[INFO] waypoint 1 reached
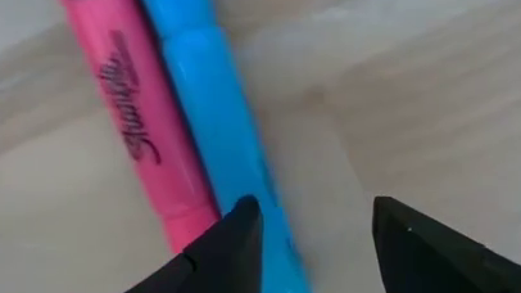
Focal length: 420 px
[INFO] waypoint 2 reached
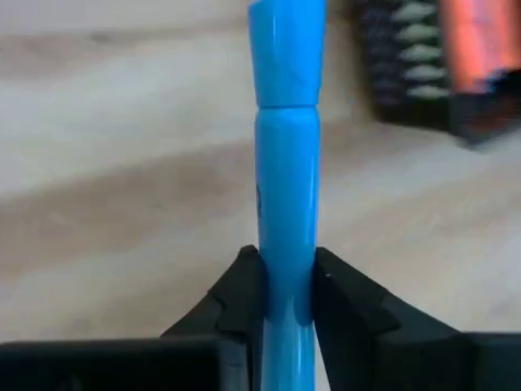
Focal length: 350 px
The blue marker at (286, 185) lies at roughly 3.2in from the camera.
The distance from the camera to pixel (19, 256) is 4.3in.
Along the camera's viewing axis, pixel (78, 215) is 4.5in out.
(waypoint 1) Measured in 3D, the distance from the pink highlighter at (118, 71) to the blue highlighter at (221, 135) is 1.2in.
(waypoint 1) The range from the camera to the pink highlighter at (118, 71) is 4.2in.
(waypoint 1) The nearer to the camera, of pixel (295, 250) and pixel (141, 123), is pixel (141, 123).
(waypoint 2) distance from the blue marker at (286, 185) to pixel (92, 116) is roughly 2.9in
